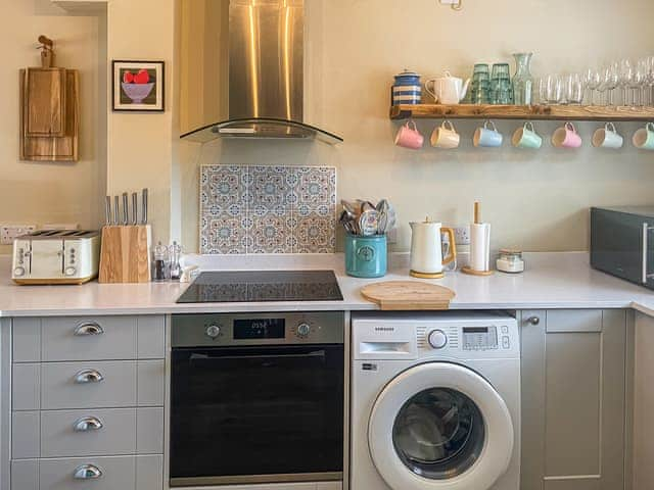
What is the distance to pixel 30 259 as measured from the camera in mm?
2031

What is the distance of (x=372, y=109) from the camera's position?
249 centimetres

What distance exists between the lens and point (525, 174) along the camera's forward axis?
2561 millimetres

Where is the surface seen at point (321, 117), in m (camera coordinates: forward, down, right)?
(2.47, -0.61, -0.03)

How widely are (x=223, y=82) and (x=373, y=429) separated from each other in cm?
166

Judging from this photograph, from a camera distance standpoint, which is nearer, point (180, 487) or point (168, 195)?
point (180, 487)

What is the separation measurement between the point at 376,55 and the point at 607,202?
1361 mm

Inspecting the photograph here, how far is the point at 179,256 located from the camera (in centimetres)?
228

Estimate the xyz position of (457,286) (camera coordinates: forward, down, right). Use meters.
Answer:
(2.13, 0.17, 0.54)

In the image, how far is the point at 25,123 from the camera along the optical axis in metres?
2.30

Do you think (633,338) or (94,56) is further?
(94,56)

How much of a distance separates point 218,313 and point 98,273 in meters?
0.74

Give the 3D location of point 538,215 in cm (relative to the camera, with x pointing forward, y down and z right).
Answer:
(258, -14, 105)

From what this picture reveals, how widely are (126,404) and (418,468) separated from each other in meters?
1.04

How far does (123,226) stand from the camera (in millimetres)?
2178

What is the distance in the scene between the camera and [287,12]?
7.23ft

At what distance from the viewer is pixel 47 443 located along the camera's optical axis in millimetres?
1742

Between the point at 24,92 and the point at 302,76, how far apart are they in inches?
48.9

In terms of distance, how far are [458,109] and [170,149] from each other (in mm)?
1275

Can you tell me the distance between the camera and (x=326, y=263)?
8.21 ft

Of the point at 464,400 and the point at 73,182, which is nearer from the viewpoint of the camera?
the point at 464,400
